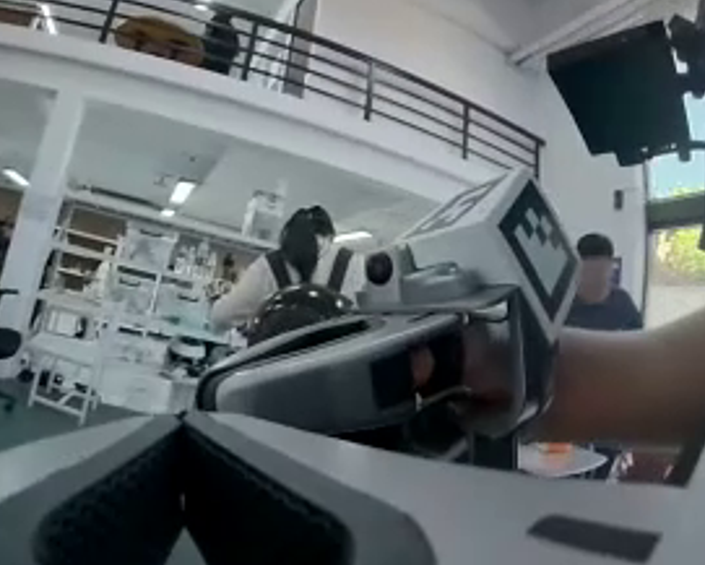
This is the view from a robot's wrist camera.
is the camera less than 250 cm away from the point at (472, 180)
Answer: no
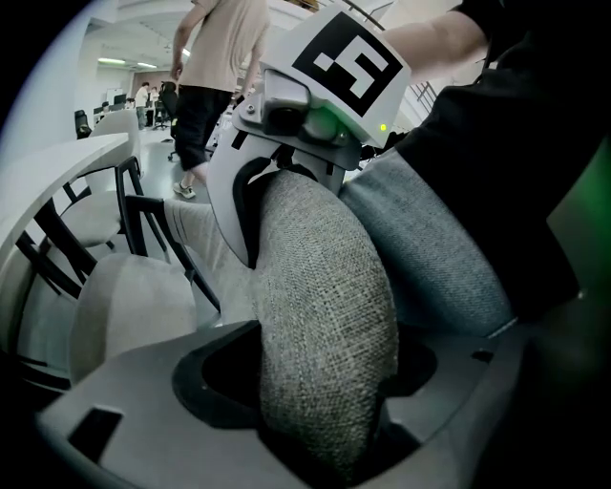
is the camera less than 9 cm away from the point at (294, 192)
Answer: no
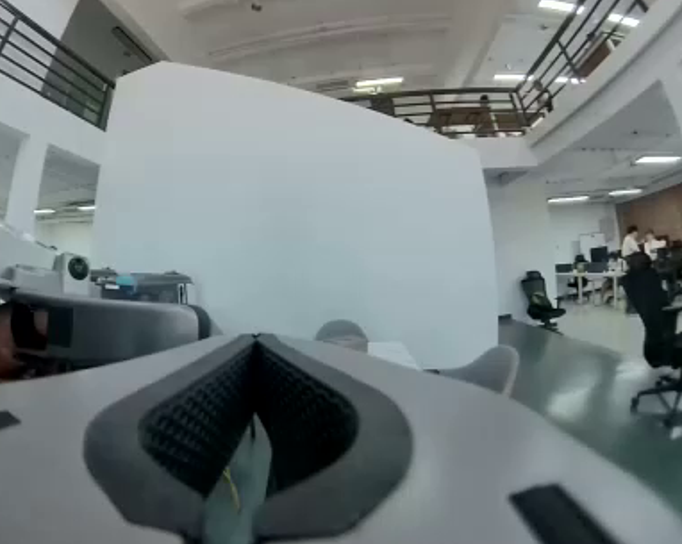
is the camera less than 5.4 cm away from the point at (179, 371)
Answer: no
